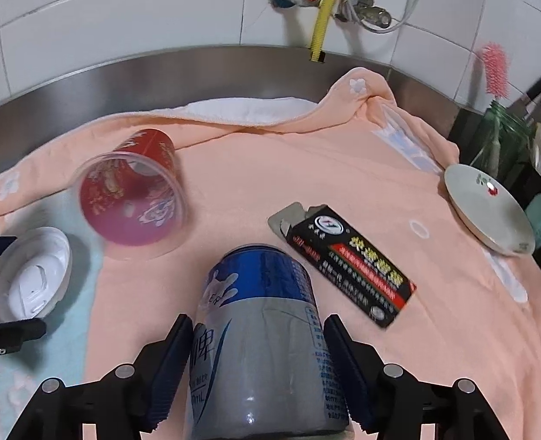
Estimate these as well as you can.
(1) Say the depth of pixel (x=197, y=251). In inches, please. Just the number.
Solution: 8.2
(2) need distance pixel (x=360, y=280) to the peach towel @ (x=446, y=340)
In inches, please. Just the number.
Solution: 3.9
(3) Checking: how far is the black carton @ (x=349, y=263) from pixel (x=197, y=251)? In inches, please. Just the number.
Solution: 4.7
(4) How far does pixel (x=305, y=391) sit from pixel (x=253, y=416)? In inches, please. Just the number.
Solution: 0.7
